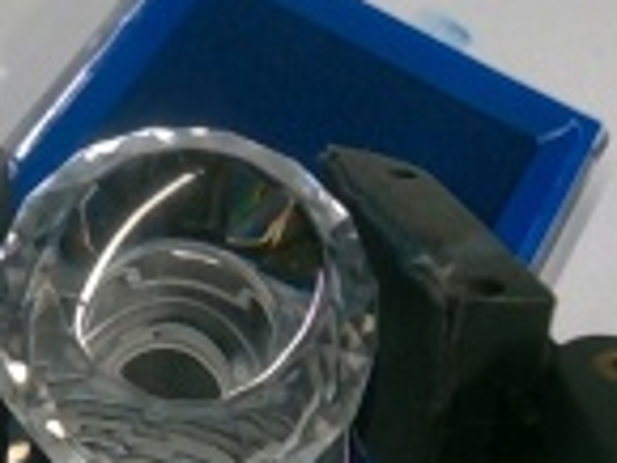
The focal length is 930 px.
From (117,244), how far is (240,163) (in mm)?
16

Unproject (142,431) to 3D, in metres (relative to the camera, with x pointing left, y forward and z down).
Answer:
(0.017, 0.090, 0.020)

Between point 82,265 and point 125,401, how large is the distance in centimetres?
1.6

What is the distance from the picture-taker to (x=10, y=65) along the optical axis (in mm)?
176

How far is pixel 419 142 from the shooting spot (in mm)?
170

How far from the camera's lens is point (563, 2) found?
211 mm

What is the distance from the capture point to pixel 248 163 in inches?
3.94

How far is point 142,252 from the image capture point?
0.324ft

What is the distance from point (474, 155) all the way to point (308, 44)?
3.6 cm

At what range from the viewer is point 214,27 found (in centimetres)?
17.1

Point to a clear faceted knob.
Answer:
(185, 312)

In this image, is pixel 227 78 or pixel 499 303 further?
pixel 227 78

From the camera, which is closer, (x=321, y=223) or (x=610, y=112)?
(x=321, y=223)

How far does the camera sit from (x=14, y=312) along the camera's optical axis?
3.50 inches

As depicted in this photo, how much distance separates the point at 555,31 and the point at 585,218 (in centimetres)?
4.3

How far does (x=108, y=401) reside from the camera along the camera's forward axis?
90 millimetres

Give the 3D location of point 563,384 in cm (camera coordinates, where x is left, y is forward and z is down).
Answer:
(-2.1, 8.1, 1.3)

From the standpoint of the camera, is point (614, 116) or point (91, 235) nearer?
point (91, 235)
